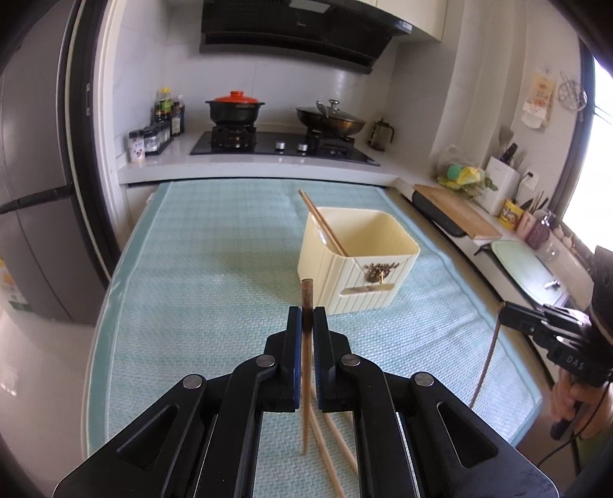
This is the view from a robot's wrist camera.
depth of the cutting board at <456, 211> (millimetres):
652
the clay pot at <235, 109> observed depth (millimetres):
764
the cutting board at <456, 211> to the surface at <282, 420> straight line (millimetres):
750
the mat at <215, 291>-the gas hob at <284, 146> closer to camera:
mat
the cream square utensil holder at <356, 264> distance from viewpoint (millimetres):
308
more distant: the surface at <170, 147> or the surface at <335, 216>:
surface at <170, 147>
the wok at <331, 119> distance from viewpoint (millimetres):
831
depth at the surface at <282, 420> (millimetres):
235
